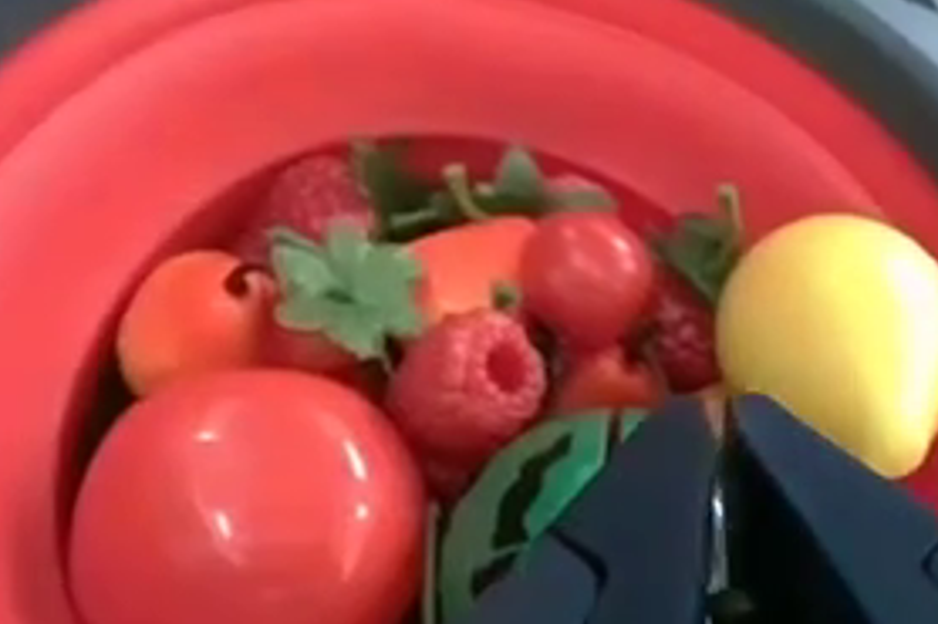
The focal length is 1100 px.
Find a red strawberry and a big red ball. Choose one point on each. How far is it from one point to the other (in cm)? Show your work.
Red strawberry: at (470, 386), depth ≈ 17.3 cm
Big red ball: at (251, 507), depth ≈ 15.8 cm
Gap in the image plane ≈ 3.4 cm
Depth gap = 17.3 - 15.8 = 1.5 cm
Distance = √(gap in the image plane² + depth gap²) = √(3.4² + 1.5²) = 3.7 cm
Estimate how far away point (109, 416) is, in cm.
19.2
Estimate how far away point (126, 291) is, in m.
0.193
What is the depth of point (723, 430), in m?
0.098
